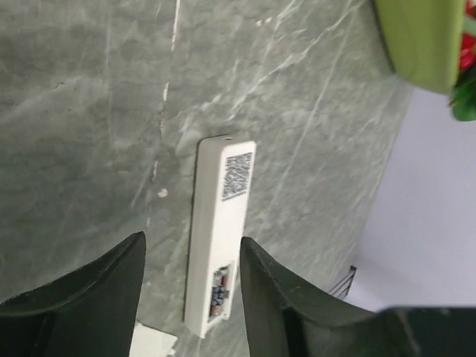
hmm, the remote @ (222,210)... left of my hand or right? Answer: Right
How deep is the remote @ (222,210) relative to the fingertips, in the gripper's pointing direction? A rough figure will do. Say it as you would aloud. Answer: Five centimetres
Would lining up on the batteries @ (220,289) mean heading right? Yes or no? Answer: Yes
